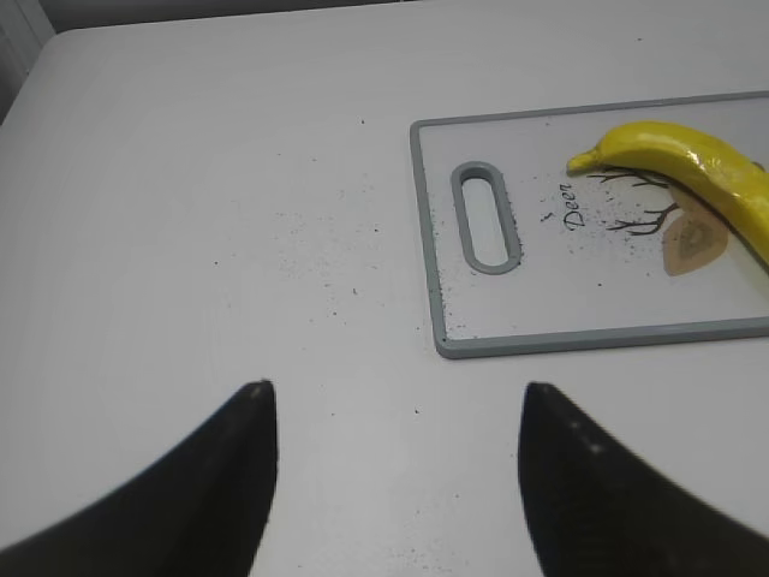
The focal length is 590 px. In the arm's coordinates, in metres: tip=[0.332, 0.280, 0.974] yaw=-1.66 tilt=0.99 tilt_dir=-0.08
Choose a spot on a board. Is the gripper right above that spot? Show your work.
Board: at (577, 343)
Spot straight below the gripper: below the image
Offset right in the image ~ 0.113 m
Offset up in the image ~ 0.139 m
Image right, in the arm's axes = (cos(yaw), sin(yaw)) = (cos(-1.66), sin(-1.66)) = (-0.089, -0.996)
Image up, in the arm's axes = (-sin(yaw), cos(yaw)) = (0.996, -0.089)
Move = offset right * image right + offset up * image up = 0.113 * (-0.089, -0.996) + 0.139 * (0.996, -0.089) = (0.128, -0.125) m
Goal = tip + move = (0.332, 0.280) + (0.128, -0.125) = (0.460, 0.155) m
Distance to move = sqrt(0.128**2 + (-0.125)**2) = 0.179 m
Lined up (within 0.02 m)? 0.179 >= 0.02, so no
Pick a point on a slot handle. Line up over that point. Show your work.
Slot handle: at (484, 216)
Spot straight below the gripper: below the image
Offset right in the image ~ 0.066 m
Offset up in the image ~ 0.248 m
Image right, in the arm's axes = (cos(yaw), sin(yaw)) = (cos(-1.66), sin(-1.66)) = (-0.089, -0.996)
Image up, in the arm's axes = (-sin(yaw), cos(yaw)) = (0.996, -0.089)
Move = offset right * image right + offset up * image up = 0.066 * (-0.089, -0.996) + 0.248 * (0.996, -0.089) = (0.241, -0.088) m
Goal = tip + move = (0.332, 0.280) + (0.241, -0.088) = (0.573, 0.192) m
Distance to move = sqrt(0.241**2 + (-0.088)**2) = 0.257 m
Lined up already (within 0.02 m)? 0.257 >= 0.02, so no
